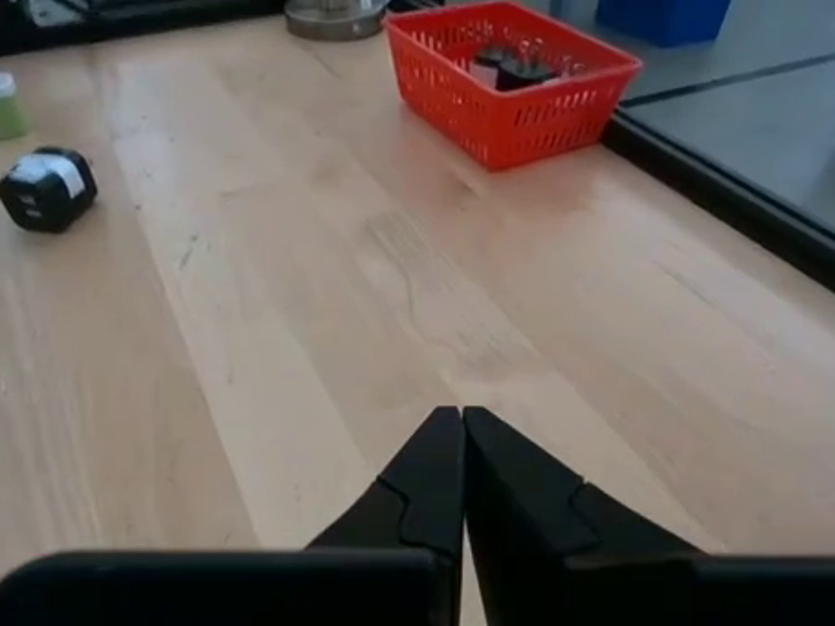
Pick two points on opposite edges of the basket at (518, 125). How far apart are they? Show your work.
True span ≈ 16.0 cm
Edge pixels: (388, 34), (600, 130)
Span in pixels = √((600 − 388)² + (130 − 34)²) = 233 px
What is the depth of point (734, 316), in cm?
28.5
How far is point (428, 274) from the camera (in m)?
0.31
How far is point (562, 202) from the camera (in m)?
0.36
